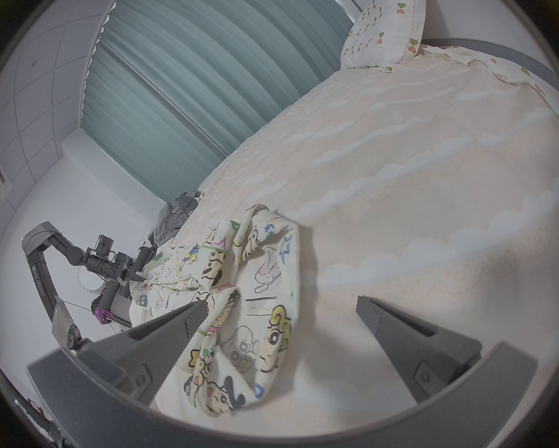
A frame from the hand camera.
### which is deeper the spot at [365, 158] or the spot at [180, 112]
the spot at [180, 112]

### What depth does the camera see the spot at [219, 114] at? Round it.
129 centimetres

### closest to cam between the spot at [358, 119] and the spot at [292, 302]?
the spot at [292, 302]

